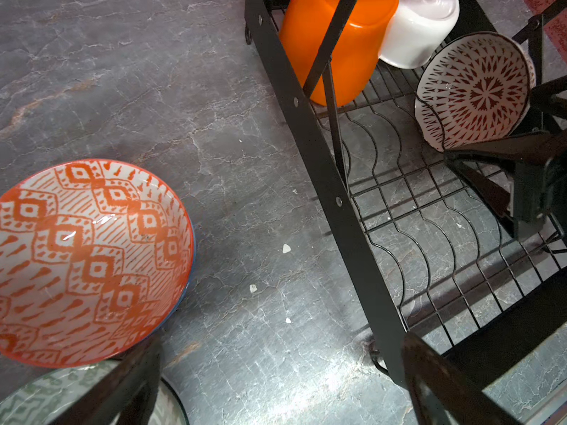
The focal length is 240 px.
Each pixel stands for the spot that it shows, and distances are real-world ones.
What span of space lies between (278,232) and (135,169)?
0.135 meters

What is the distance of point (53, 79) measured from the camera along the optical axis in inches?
9.49

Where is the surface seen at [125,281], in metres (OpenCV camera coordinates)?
(-0.123, 0.050, 0.186)

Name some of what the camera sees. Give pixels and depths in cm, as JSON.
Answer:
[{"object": "grey-green bowl", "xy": [40, 401], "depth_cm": 13.3}, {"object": "red-orange patterned bowl", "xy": [73, 261], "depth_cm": 17.7}]

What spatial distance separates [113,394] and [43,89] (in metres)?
0.302

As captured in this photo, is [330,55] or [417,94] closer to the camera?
[330,55]

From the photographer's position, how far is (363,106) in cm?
30.8

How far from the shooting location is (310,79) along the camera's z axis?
205mm

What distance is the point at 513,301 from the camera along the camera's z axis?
10.97 inches

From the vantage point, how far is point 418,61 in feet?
0.985

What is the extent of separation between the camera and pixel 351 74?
0.251 metres

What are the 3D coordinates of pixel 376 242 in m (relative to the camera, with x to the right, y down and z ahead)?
(0.102, 0.031, 0.265)

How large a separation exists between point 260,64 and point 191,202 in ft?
0.604

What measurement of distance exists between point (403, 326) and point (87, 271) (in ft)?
0.761

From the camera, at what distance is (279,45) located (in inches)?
8.63

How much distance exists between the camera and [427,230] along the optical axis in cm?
28.1

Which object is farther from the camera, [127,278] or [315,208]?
[315,208]

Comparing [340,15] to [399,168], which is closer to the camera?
[340,15]
